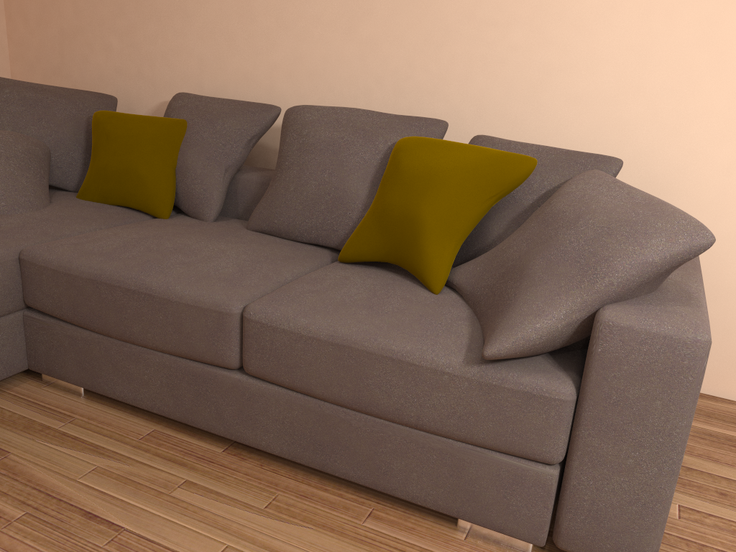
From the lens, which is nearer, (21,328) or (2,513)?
(2,513)

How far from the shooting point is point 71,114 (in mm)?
3274

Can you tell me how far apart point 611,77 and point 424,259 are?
1278 mm

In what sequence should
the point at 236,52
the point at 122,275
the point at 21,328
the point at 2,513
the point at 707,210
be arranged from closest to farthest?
the point at 2,513 → the point at 122,275 → the point at 21,328 → the point at 707,210 → the point at 236,52

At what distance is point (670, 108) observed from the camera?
104 inches

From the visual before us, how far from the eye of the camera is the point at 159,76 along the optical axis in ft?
12.1

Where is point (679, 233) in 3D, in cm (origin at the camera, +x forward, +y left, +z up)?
(155, -76, 10)

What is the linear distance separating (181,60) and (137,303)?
1.95m

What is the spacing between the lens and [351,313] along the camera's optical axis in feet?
6.39

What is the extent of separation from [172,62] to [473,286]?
2.49m

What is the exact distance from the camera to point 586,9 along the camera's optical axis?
2.67 metres

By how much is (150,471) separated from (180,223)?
3.89 ft

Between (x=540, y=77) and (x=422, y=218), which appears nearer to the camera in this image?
(x=422, y=218)

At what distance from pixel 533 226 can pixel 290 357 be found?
840 millimetres

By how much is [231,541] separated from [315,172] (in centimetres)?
144

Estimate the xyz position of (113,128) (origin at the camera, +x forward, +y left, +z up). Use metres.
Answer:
(3.06, 1.22, 0.71)

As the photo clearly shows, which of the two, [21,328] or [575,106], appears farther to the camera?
[575,106]

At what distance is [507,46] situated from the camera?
2838 mm

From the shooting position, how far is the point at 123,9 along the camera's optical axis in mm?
3662

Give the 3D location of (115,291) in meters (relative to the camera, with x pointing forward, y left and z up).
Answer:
(2.19, 0.87, -0.05)

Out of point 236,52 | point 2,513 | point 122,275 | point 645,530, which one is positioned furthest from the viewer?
point 236,52

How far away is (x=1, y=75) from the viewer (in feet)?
13.5

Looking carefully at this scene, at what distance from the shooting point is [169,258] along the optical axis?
2.30m
